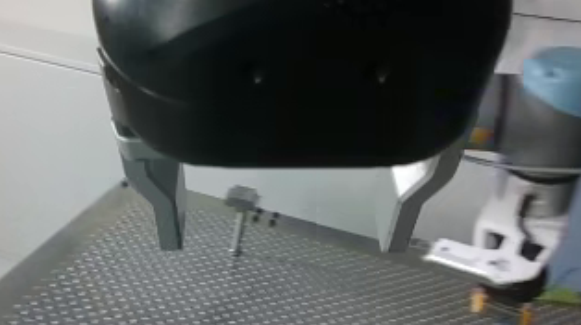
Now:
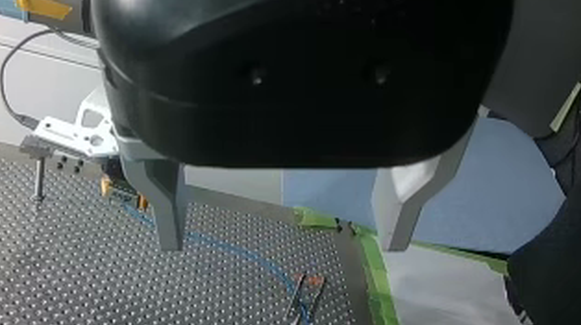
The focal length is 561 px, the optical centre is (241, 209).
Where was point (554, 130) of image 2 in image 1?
out of view
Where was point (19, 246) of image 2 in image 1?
[213, 303]
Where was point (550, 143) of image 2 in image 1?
out of view
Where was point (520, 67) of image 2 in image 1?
out of view
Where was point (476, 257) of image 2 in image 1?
out of view
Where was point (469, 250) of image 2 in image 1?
out of view
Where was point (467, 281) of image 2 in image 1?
out of view
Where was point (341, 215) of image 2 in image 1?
out of view
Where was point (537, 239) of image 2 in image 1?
out of view
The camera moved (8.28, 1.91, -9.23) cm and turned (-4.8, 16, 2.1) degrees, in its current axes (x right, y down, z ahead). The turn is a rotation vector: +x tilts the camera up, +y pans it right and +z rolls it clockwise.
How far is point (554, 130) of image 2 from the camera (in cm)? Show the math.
Match in image 1: out of view, so can't triangulate
Depth by eye ~ 138.5 cm
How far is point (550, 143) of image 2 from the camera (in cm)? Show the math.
Match in image 1: out of view, so can't triangulate
Depth by eye ~ 138.8 cm
